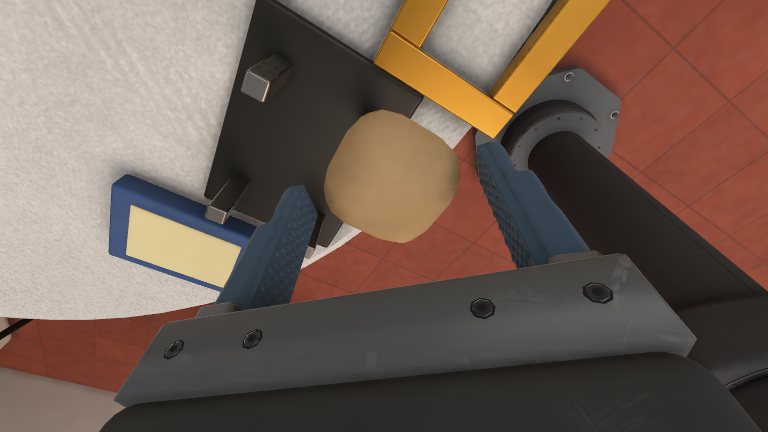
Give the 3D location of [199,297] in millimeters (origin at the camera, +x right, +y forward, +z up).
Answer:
(-257, 432, -114)

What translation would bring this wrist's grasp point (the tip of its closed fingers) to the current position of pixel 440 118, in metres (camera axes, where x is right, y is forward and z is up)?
(0.046, 0.119, 0.069)

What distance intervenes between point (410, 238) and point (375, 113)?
6.2 centimetres

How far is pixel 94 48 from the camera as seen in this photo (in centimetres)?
24.5

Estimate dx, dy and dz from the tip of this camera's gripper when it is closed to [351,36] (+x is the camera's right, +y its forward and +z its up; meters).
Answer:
(-0.028, 0.082, 0.120)

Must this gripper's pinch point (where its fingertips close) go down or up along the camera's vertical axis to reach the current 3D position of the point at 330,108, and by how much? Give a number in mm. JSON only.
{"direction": "up", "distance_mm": 73}

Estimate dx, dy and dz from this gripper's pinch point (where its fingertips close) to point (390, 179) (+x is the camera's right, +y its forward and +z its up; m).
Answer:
(-0.001, -0.024, -0.001)

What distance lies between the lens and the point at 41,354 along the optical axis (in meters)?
2.084

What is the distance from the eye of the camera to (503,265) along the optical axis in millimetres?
1472

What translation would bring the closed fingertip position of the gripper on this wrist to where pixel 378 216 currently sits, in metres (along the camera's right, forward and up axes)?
(-0.006, -0.012, -0.017)

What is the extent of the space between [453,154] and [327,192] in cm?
6.1

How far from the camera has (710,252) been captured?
511 millimetres

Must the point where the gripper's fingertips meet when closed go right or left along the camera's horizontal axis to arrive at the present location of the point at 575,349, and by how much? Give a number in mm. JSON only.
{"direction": "right", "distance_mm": 28}

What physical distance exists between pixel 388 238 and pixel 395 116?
0.188 feet

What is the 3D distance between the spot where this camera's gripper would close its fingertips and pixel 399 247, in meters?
1.276

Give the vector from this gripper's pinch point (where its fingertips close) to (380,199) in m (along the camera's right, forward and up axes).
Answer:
(-0.005, -0.018, -0.009)

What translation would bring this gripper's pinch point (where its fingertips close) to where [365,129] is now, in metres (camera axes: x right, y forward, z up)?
(-0.011, -0.024, 0.020)

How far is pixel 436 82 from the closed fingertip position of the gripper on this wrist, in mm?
128

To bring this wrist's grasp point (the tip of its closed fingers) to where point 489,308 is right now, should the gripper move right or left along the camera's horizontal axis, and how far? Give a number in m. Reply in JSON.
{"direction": "right", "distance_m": 0.017}

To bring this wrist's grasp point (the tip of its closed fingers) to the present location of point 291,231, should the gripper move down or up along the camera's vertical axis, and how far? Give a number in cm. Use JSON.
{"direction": "down", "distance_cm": 2.3}
